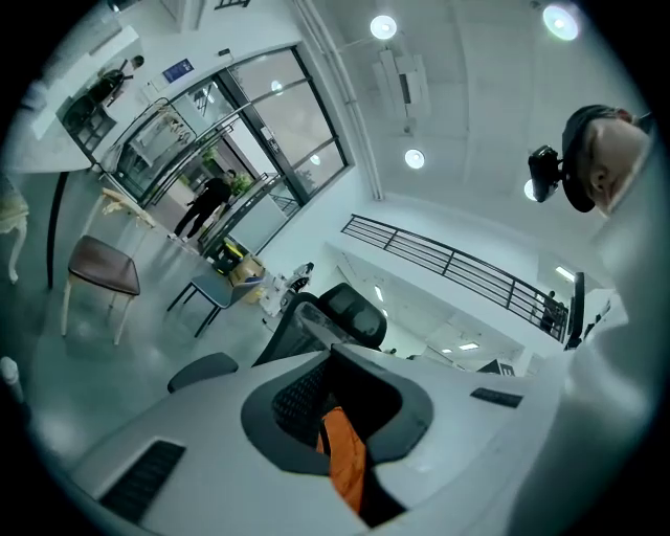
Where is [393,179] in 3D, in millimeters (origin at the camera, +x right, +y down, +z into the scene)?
(1943, -2958, 4689)

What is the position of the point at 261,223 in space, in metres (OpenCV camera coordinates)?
(-1.716, -1.047, 3.432)

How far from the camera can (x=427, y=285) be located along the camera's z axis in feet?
9.87

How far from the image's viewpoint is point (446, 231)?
3513 mm

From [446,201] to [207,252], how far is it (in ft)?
20.45

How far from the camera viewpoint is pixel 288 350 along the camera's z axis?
0.62 meters

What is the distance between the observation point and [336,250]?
4.69 metres

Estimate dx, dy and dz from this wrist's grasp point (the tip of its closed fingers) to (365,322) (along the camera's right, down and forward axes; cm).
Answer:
(14.8, 22.1, 64.8)

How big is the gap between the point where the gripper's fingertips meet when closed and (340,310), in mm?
651

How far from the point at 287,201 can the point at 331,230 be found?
4.984ft

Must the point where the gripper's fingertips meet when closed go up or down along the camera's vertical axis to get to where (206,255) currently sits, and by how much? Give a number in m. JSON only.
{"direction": "up", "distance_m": 0.308}

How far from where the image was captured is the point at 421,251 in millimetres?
3530

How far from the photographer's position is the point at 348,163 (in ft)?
14.09

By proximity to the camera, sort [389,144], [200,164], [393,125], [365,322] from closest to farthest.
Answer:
[365,322] → [200,164] → [393,125] → [389,144]

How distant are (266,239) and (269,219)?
19.49 inches

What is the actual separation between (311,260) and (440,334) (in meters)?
4.93

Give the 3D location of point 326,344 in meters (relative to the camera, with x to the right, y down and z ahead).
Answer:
(-0.040, 0.356, 0.689)

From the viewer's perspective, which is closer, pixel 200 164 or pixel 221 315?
pixel 221 315

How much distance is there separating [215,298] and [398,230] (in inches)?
162.56

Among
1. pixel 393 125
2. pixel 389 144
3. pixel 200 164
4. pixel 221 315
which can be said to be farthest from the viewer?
pixel 389 144

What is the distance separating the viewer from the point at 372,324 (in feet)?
2.44

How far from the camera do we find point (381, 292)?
5349mm

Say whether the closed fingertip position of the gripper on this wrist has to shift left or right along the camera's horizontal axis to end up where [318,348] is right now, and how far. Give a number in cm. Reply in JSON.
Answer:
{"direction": "left", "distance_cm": 8.0}

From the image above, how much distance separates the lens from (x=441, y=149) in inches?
123.08

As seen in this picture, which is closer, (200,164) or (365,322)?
(365,322)

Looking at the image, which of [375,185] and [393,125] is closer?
[393,125]

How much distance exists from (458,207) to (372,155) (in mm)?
2824
